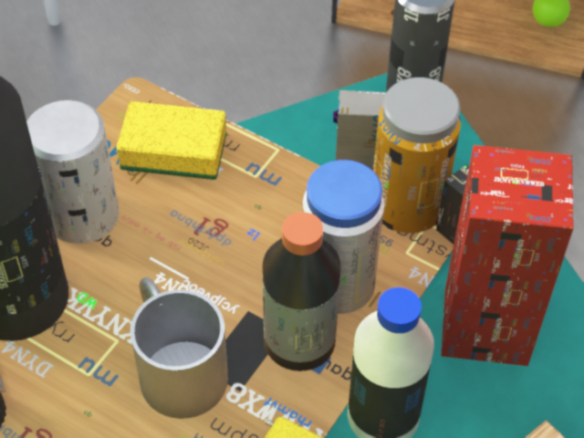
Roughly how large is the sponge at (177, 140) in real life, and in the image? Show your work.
True size ~ 9.3 cm
Edges: (121, 135), (222, 145)
Size in the image = sqrt((222 - 121)**2 + (145 - 135)**2) = 101 px
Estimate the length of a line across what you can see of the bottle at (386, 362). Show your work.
True size ~ 5.6 cm
Edges: (352, 359), (429, 367)
Size in the image = sqrt((429 - 352)**2 + (367 - 359)**2) = 77 px
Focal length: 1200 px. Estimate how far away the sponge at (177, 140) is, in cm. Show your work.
Distance = focal length * true size / size in the image = 1200 * 9.3 / 101 = 110.5 cm
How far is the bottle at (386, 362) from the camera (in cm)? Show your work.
Distance = focal length * true size / size in the image = 1200 * 5.6 / 77 = 87.3 cm
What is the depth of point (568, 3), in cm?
244.6
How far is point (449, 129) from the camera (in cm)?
96.9
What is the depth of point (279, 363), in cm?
98.7
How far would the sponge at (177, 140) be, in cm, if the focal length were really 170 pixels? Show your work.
Distance = focal length * true size / size in the image = 170 * 9.3 / 101 = 15.7 cm
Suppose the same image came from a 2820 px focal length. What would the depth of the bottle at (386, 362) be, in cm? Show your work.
Distance = focal length * true size / size in the image = 2820 * 5.6 / 77 = 205.1 cm
